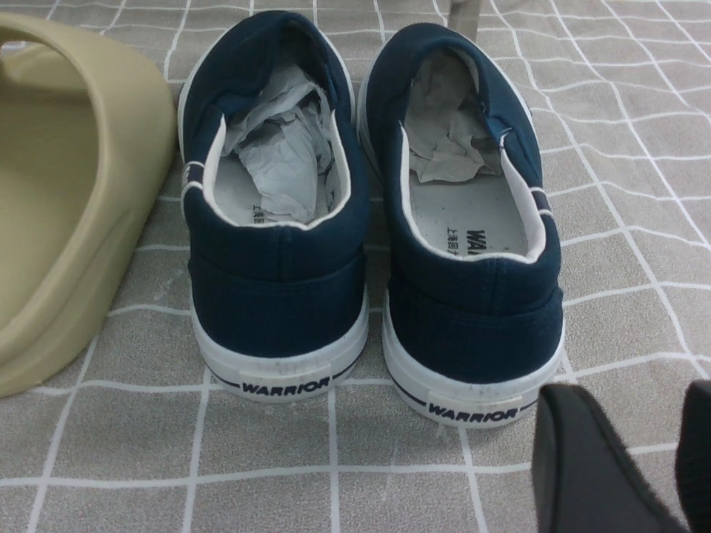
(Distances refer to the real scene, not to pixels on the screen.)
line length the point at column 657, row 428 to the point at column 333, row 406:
12.2 cm
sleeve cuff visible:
False
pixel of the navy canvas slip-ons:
column 281, row 296
